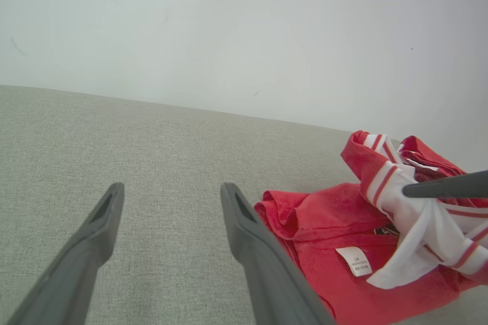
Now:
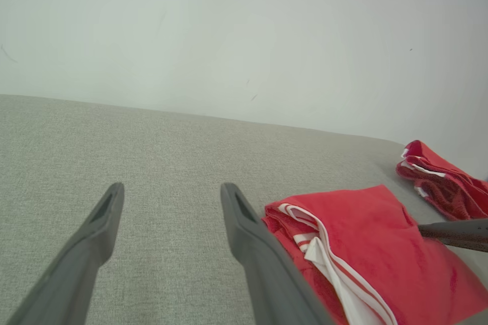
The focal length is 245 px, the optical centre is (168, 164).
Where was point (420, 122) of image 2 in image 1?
[420, 121]
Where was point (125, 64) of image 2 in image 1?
[130, 58]
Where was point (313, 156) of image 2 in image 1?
[311, 149]
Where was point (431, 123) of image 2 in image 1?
[432, 122]
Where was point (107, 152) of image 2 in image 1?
[114, 140]
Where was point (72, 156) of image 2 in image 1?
[81, 143]
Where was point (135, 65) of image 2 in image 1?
[141, 59]
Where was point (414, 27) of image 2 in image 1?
[415, 27]
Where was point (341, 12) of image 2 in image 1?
[343, 11]
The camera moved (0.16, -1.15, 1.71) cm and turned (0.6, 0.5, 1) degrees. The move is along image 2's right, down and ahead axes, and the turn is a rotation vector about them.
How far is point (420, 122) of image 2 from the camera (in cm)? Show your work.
Match in image 1: (420, 121)
Lens distortion: too large to triangulate
Depth ≈ 72.7 cm
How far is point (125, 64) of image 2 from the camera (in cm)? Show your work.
Match in image 1: (130, 58)
Lens distortion: small
Corrected for the turn = (130, 58) rotated by (-0.6, -0.5, -1) degrees = (126, 62)
Parallax in y = 62 − 64 = -2 px, too small to triangulate
Depth ≈ 53.6 cm
